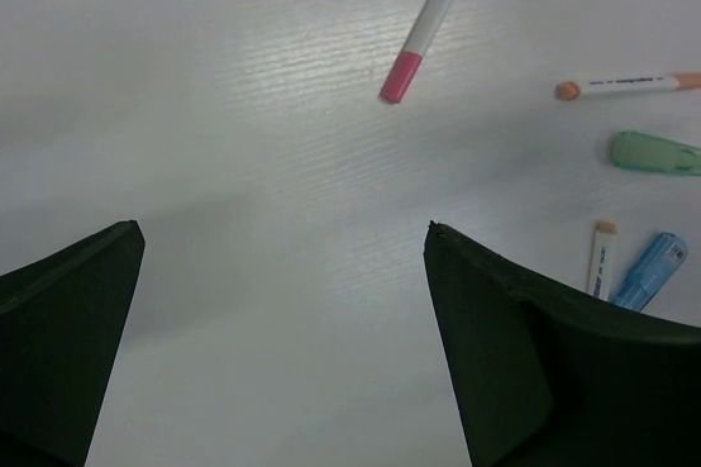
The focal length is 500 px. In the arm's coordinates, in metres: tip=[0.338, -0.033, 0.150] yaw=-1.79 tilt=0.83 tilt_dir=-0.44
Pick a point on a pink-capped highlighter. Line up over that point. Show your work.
Pink-capped highlighter: at (418, 42)
Where the gripper would land: (231, 190)
Error right in the picture ≈ 0.114 m
Error up in the picture ≈ 0.086 m
Picture right, in the arm's axes = (cos(yaw), sin(yaw)) = (cos(-1.79), sin(-1.79)) = (-0.217, -0.976)
Picture up, in the arm's axes = (-sin(yaw), cos(yaw)) = (0.976, -0.217)
Move = error right · picture right + error up · picture up = 0.114 · (-0.217, -0.976) + 0.086 · (0.976, -0.217) = (0.059, -0.130) m
Goal = tip + move = (0.338, -0.033) + (0.059, -0.130) = (0.397, -0.163) m
Distance to move = √(0.059² + (-0.130)²) = 0.143 m
Lined up to begin with (within 0.02 m)? 0.143 ≥ 0.02, so no
